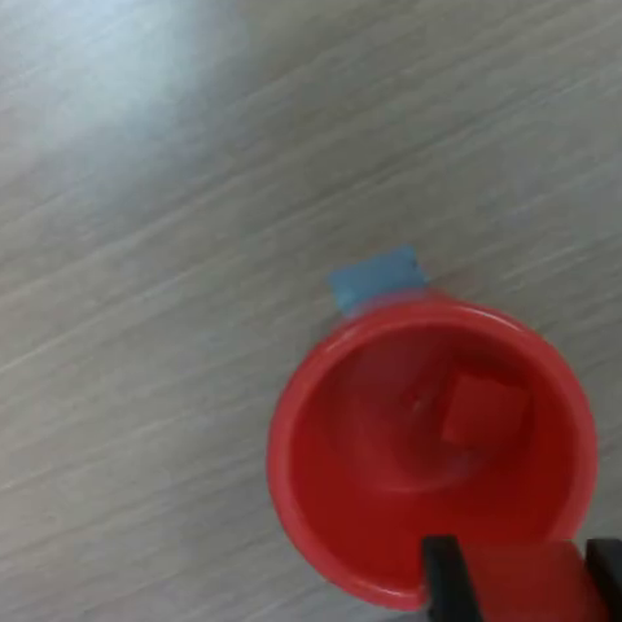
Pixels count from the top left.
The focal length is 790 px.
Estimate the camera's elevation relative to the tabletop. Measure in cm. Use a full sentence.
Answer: The camera is 28.8 cm above the tabletop.
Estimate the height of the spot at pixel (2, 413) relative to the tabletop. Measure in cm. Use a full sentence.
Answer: The spot at pixel (2, 413) is 0.0 cm above the tabletop.
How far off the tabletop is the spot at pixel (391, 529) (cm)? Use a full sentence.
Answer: Measured up from the tabletop, the spot at pixel (391, 529) is at 3.7 cm.
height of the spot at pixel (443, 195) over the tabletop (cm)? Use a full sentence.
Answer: Relative to the tabletop, the height of the spot at pixel (443, 195) is 0.0 cm.
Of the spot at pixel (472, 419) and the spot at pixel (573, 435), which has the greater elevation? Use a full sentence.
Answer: The one that's higher is the spot at pixel (573, 435).
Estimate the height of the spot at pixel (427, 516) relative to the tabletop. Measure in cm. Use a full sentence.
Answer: The spot at pixel (427, 516) is 2.5 cm above the tabletop.
